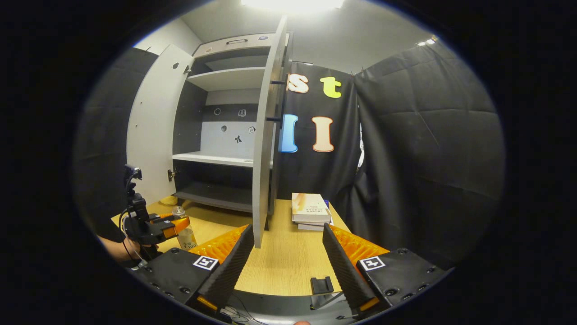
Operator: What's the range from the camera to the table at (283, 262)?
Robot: 39.7 cm
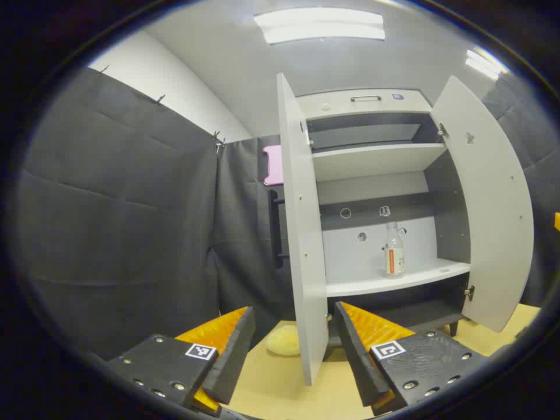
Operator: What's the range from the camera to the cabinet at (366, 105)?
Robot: 48.8 cm
